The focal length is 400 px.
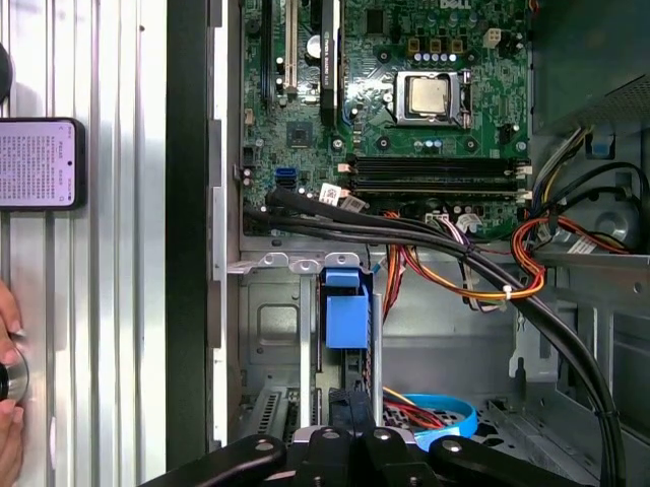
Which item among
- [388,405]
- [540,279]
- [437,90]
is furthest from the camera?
[437,90]

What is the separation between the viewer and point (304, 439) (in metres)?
0.12

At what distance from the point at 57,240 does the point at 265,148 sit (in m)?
0.20

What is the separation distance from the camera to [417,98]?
33.3 centimetres

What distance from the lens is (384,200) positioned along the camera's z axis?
1.098ft

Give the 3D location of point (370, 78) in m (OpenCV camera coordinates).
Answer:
(0.038, -0.144, 0.339)

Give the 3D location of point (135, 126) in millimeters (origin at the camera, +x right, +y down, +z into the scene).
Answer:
(-168, -109, 354)

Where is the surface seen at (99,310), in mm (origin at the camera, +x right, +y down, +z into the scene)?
(-201, 56, 354)

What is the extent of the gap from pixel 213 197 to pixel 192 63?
0.06 m

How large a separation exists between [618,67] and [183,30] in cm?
25.9

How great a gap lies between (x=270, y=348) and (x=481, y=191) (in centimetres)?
21.7

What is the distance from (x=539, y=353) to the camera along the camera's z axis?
299mm

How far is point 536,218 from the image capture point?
12.20 inches

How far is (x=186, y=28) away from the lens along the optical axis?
18.2 cm

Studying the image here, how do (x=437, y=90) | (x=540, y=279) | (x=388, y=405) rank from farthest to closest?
(x=437, y=90)
(x=540, y=279)
(x=388, y=405)

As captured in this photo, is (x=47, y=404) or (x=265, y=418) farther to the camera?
(x=47, y=404)

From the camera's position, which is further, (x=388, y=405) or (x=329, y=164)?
(x=329, y=164)

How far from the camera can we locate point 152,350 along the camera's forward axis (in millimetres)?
355

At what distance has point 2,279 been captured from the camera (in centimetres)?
35.1

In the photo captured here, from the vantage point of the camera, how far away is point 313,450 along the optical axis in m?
0.10

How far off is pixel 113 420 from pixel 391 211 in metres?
0.30

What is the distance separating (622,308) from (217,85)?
25.6cm

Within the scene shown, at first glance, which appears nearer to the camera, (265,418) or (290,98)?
(265,418)
